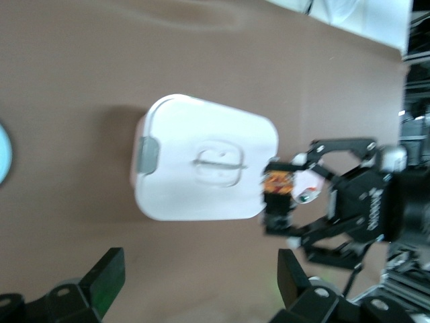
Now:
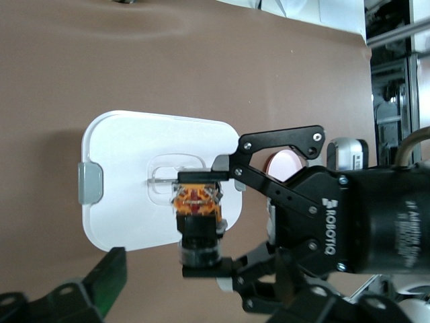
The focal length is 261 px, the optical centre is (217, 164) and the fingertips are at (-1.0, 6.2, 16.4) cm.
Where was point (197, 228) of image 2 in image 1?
[277, 202]
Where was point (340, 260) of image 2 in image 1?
[379, 233]
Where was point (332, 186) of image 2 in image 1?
[378, 181]
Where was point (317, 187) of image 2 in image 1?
[367, 181]
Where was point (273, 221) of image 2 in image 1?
[333, 201]
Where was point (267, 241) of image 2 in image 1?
[326, 216]
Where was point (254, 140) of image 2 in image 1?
[327, 144]
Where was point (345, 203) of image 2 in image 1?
[387, 194]
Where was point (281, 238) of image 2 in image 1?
[338, 214]
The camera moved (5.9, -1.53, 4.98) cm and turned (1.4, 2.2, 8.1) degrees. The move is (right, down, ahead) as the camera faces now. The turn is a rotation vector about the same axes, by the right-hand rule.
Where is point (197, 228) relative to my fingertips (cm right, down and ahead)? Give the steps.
In image 1: (277, 202)
Lens distortion: small
With the camera's turn undone = (277, 202) rotated by (-1.4, -2.2, -8.1) degrees = (272, 200)
Parallax in x = 272 − 197 = 75 px
Pixels from centre = 272 − 217 = 55 px
Depth = (focal length × move right − pixels from centre × move ahead) ÷ parallax = (261 × 5.9 − 55 × 4.98) ÷ 75 = (1539.9 − 273.9) ÷ 75 = 1266 ÷ 75 = 16.9 cm
Right of the camera = (x − centre x) × depth ÷ focal length = (197 − 217) × 16.9 ÷ 261 = -1.3 cm
Down from the camera = (y − centre y) × depth ÷ focal length = (228 − 164) × 16.9 ÷ 261 = 4.1 cm
From the fingertips = (right, down, depth) − fingertips = (-1.3, 4.1, 16.9) − (-1.0, 6.2, 16.4) = (-0.3, -2.1, 0.5) cm
If I closed now, would that point be between the fingertips? no
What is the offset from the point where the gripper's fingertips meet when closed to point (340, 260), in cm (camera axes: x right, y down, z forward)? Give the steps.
In image 1: (379, 233)
Lens distortion: small
With the camera's turn undone = (379, 233) rotated by (-1.4, -2.2, -8.1) degrees = (375, 216)
Parallax in y = 216 − 260 = -44 px
Pixels from centre = 216 − 164 = 52 px
Depth = (focal length × move down − pixels from centre × move ahead) ÷ parallax = (261 × (-1.53) − 52 × 4.98) ÷ (-44) = (-399.33 − 258.96) ÷ (-44) = -658.29 ÷ (-44) = 15.0 cm
Right of the camera = (x − centre x) × depth ÷ focal length = (340 − 217) × 15.0 ÷ 261 = 7.1 cm
Down from the camera = (y − centre y) × depth ÷ focal length = (260 − 164) × 15.0 ÷ 261 = 5.5 cm
From the fingertips = (right, down, depth) − fingertips = (7.1, 5.5, 15.0) − (-1.0, 6.2, 16.4) = (8.1, -0.7, -1.4) cm
If I closed now, would that point be between the fingertips? no
